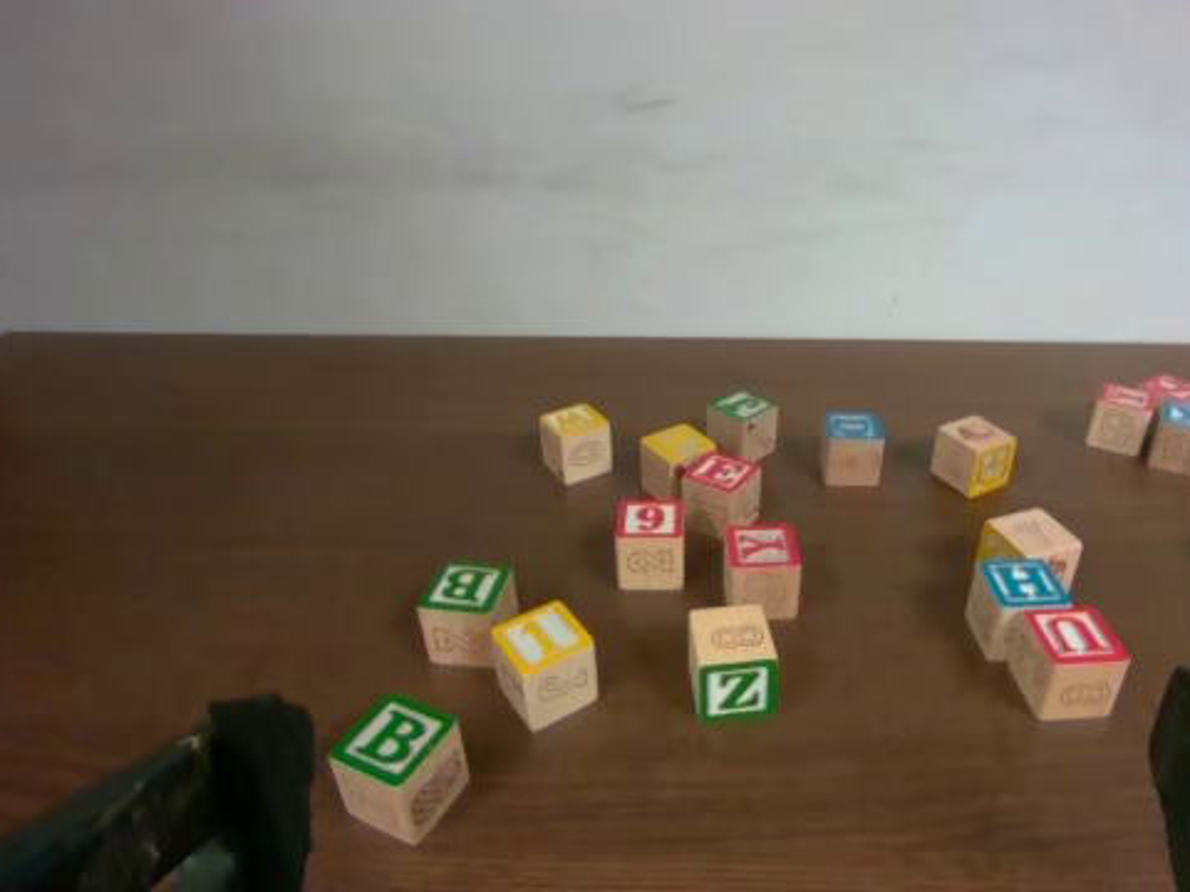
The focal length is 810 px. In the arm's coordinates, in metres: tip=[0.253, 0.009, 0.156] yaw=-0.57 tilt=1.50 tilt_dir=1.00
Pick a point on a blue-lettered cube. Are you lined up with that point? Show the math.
Blue-lettered cube: pixel (1017, 585)
Where the gripper would land if lowered vertically: below the image
Gap right in the image ~ 0.130 m
Gap up in the image ~ 0.192 m
Image right, in the arm's axes = (cos(yaw), sin(yaw)) = (cos(-0.57), sin(-0.57)) = (0.842, -0.540)
Image up, in the arm's axes = (-sin(yaw), cos(yaw)) = (0.540, 0.842)
Move = gap right * image right + gap up * image up = 0.130 * (0.842, -0.540) + 0.192 * (0.540, 0.842) = (0.213, 0.091) m
Goal = tip + move = (0.253, 0.009) + (0.213, 0.091) = (0.466, 0.100) m
Distance to move = sqrt(0.213**2 + 0.091**2) = 0.232 m
Lined up (within 0.02 m)? 0.232 >= 0.02, so no
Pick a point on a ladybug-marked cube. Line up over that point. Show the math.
Ladybug-marked cube: pixel (400, 769)
Where the gripper would land if lowered vertically: below the image
Gap right in the image ~ -0.094 m
Gap up in the image ~ 0.102 m
Image right, in the arm's axes = (cos(yaw), sin(yaw)) = (cos(-0.57), sin(-0.57)) = (0.842, -0.540)
Image up, in the arm's axes = (-sin(yaw), cos(yaw)) = (0.540, 0.842)
Move = gap right * image right + gap up * image up = -0.094 * (0.842, -0.540) + 0.102 * (0.540, 0.842) = (-0.024, 0.137) m
Goal = tip + move = (0.253, 0.009) + (-0.024, 0.137) = (0.229, 0.146) m
Distance to move = sqrt((-0.024)**2 + 0.137**2) = 0.139 m
Lined up before the move (within 0.02 m)? 0.139 >= 0.02, so no
